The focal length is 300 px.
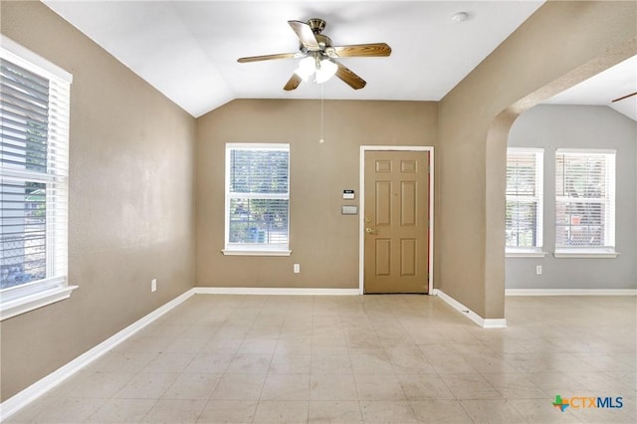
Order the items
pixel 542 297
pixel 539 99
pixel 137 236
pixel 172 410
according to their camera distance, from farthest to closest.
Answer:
pixel 542 297
pixel 137 236
pixel 539 99
pixel 172 410

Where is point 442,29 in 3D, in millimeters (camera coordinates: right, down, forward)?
(1071, -1578, 2564)

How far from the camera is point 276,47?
2867 millimetres

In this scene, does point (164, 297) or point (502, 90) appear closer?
point (502, 90)

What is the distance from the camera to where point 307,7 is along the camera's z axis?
7.47 ft

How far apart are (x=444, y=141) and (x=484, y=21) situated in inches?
69.5

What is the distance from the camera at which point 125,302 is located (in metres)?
2.75

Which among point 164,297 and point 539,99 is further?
point 164,297

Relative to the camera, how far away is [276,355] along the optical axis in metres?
2.43

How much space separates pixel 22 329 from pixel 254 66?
2930mm

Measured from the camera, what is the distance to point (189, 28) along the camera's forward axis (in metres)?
2.56

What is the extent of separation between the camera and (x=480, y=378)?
2.12 metres

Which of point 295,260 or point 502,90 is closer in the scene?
point 502,90

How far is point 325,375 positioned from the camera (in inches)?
84.1

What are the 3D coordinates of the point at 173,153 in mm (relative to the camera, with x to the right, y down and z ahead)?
(-1778, -715, 3645)

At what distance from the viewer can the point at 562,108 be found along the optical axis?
14.1 ft

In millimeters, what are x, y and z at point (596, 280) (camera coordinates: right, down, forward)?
(4032, 988, 4301)

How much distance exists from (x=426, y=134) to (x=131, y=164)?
369cm

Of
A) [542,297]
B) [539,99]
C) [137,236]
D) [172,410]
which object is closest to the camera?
[172,410]

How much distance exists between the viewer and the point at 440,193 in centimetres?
420

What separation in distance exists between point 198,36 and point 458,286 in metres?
3.87

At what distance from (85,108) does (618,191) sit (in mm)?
6492

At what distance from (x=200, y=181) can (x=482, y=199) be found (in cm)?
361
